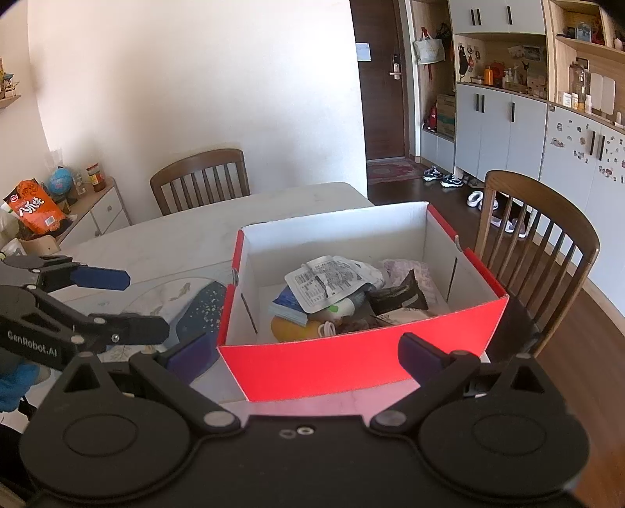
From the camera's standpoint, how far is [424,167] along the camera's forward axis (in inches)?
109.07

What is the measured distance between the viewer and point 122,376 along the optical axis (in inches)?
2.91

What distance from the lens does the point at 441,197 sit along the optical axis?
2263 millimetres

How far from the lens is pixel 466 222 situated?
191.3 centimetres

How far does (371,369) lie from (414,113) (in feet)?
10.128

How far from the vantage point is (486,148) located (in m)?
1.821

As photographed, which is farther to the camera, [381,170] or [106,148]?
[381,170]

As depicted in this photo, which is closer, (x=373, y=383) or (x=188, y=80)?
(x=373, y=383)

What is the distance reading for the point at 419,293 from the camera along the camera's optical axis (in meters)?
0.332

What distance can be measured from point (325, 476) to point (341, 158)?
4.827 ft

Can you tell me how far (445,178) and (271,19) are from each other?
6.610ft

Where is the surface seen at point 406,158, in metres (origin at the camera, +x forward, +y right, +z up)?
(3.022, 1.141, 1.242)

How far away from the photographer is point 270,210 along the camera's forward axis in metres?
0.673

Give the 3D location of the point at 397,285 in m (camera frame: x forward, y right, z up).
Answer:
(0.360, 0.118, -0.024)

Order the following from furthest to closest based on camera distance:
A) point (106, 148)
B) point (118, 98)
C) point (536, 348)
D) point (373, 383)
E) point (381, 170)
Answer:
point (381, 170), point (106, 148), point (118, 98), point (536, 348), point (373, 383)

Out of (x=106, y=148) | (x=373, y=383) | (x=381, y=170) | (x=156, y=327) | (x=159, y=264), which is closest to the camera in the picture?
(x=156, y=327)

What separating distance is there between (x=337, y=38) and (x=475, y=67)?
1.650 metres

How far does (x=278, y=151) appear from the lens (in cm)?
131.0

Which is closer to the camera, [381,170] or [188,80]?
[188,80]

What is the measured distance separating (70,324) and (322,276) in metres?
0.271

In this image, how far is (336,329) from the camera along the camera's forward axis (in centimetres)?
33.0

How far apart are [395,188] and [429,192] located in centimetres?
30.6

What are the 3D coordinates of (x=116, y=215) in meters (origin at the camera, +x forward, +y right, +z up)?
(1.183, -0.922, 0.248)
